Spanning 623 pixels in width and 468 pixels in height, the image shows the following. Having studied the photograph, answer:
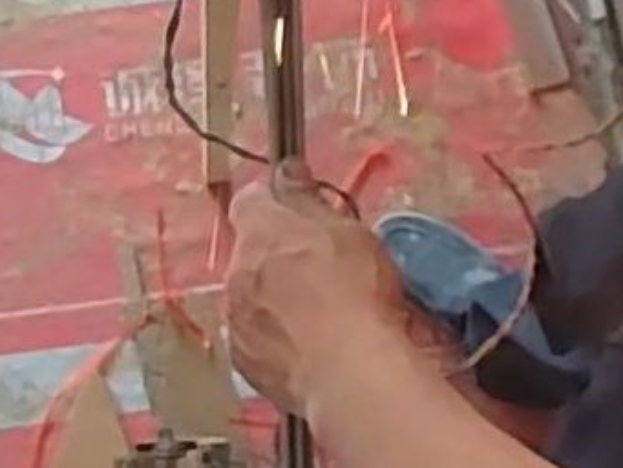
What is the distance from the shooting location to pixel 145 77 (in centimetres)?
146.8

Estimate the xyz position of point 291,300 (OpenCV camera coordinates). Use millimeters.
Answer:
(-9, 29, 519)

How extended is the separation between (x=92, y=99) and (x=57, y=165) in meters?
0.09

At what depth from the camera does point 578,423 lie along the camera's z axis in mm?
694

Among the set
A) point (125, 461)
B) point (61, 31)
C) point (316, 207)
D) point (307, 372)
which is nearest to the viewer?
point (307, 372)

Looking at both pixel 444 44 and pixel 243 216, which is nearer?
pixel 243 216

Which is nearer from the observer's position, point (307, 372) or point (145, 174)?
point (307, 372)

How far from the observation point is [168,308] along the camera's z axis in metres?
1.41

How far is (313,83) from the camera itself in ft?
4.90

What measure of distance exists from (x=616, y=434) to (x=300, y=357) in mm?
200

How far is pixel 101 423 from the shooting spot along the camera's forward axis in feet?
4.50

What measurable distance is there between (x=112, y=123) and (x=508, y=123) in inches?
19.31

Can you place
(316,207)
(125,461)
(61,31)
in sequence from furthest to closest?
1. (61,31)
2. (125,461)
3. (316,207)

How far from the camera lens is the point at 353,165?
4.794 ft

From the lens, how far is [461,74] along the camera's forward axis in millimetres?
1512

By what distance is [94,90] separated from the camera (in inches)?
57.16

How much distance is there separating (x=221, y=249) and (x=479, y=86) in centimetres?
38.3

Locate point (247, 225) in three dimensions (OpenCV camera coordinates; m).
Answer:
(-0.030, -0.004, 0.556)

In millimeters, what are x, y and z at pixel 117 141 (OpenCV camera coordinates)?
(-237, -113, 1447)

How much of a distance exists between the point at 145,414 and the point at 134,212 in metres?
0.24

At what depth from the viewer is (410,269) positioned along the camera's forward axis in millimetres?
1407

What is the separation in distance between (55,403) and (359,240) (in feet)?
3.02

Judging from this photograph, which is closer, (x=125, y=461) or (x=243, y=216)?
(x=243, y=216)
